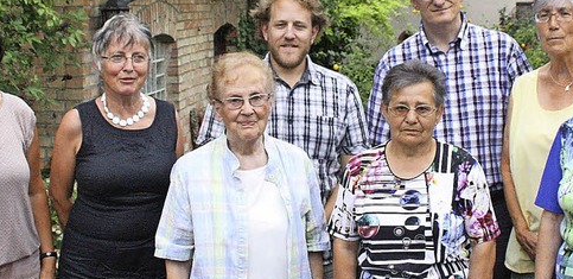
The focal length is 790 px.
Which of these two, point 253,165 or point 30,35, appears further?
point 30,35

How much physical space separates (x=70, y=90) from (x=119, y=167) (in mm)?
3292

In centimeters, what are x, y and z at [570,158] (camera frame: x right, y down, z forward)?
(107, 7, 294)

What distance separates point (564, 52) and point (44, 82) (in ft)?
13.4

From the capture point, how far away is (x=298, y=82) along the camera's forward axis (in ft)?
11.4

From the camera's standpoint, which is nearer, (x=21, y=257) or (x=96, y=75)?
(x=21, y=257)

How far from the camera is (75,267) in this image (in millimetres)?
3333

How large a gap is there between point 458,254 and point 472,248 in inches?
2.5

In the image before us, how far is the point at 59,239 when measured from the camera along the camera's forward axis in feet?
13.7

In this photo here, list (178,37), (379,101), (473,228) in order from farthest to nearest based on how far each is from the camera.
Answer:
(178,37)
(379,101)
(473,228)

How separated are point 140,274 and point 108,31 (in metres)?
1.03

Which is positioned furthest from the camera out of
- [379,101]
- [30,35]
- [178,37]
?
[178,37]

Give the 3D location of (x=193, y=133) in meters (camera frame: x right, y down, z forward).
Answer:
(-1.05, -0.07, 8.95)

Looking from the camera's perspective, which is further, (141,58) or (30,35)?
(30,35)

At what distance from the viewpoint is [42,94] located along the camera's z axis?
15.3 feet

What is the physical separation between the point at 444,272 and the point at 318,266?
49 cm

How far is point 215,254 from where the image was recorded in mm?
2827

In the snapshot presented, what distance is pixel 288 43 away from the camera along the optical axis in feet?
11.2

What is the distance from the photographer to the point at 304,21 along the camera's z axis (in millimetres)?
3416

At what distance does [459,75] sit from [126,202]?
160cm

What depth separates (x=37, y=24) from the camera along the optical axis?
4.86m

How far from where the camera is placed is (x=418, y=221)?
9.31ft

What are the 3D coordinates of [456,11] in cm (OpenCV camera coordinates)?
(78, -59, 362)
